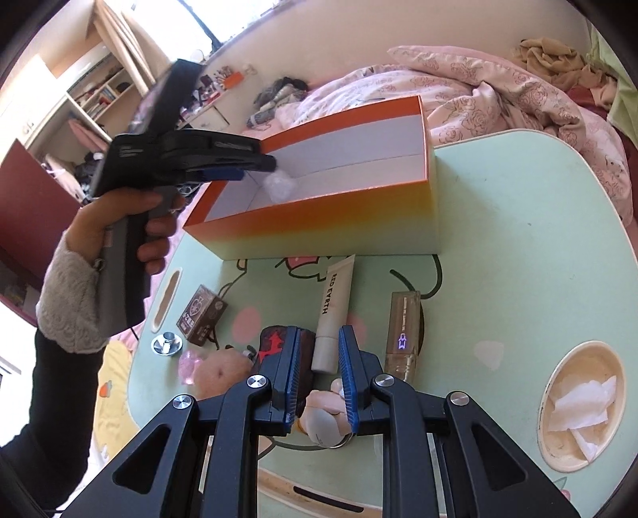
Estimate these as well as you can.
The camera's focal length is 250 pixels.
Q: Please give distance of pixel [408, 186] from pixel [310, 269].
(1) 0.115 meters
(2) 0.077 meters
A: (1) 0.115 meters
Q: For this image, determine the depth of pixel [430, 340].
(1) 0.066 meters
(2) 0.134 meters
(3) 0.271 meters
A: (2) 0.134 meters
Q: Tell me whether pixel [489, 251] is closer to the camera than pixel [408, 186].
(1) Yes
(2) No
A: (2) No
